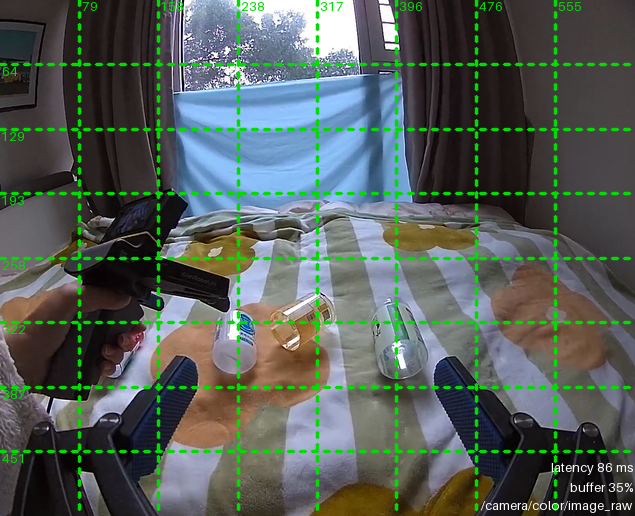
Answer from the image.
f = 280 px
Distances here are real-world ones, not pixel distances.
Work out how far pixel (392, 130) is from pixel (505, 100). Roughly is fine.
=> approx 572 mm
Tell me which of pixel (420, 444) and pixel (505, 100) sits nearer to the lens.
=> That's pixel (420, 444).
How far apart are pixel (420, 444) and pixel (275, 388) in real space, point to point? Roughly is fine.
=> Approximately 190 mm.
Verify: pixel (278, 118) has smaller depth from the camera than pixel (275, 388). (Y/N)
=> N
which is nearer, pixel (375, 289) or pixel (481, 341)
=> Closer: pixel (481, 341)
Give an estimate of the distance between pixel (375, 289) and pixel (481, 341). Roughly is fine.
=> Approximately 225 mm.
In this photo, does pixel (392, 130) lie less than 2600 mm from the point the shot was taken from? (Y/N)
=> Y
